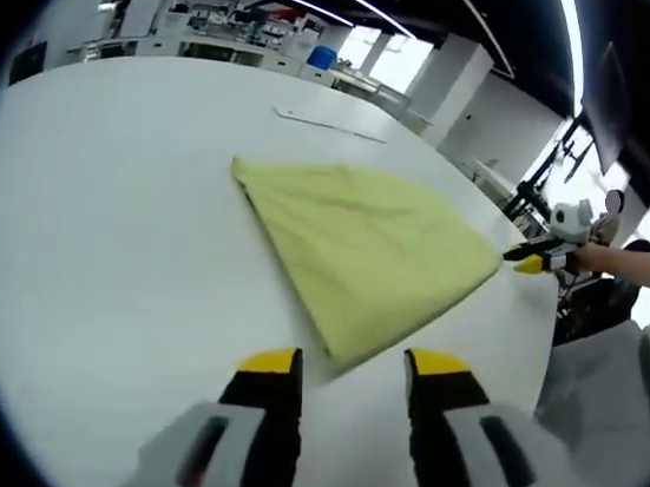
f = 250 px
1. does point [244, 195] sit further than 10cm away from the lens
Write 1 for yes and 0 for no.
1
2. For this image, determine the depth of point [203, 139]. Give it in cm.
26.0cm
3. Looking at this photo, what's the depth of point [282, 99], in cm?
51.8cm
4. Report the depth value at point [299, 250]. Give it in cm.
18.7cm
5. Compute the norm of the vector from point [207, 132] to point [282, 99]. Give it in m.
0.317m
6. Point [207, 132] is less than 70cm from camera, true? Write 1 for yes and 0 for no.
1
